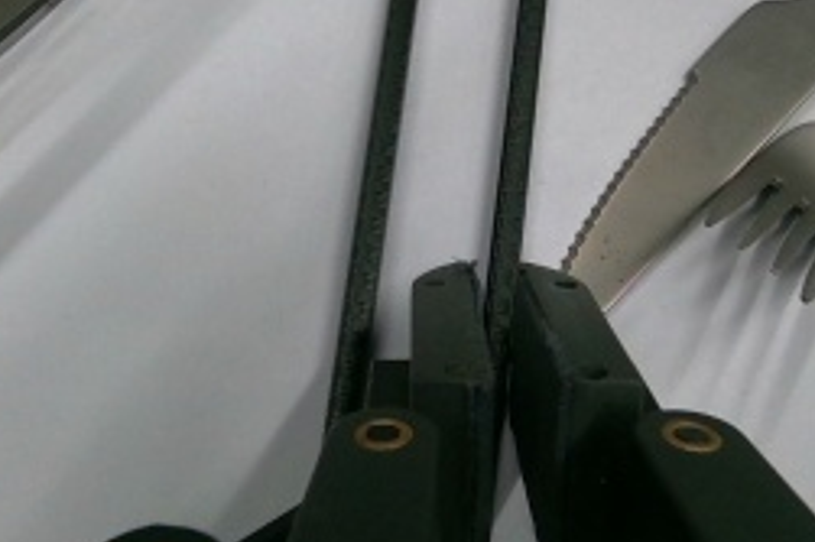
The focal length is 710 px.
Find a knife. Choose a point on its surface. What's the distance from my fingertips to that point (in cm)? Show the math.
Where the fingertips would meet: at (492, 326), depth ≈ 11.4 cm
Knife: at (777, 50), depth ≈ 14.2 cm
Ahead = object depth − fingertip depth = 14.2 − 11.4 = 2.8 cm
Right of the fingertips ≈ 6.0 cm
Down from the fingertips ≈ -5.4 cm
Total distance = √(ahead² + right² + down²) = √(2.8² + 6.0² + (-5.4)²) = 8.5 cm
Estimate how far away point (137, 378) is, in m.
0.11
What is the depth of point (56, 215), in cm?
12.1
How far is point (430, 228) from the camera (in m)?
0.12
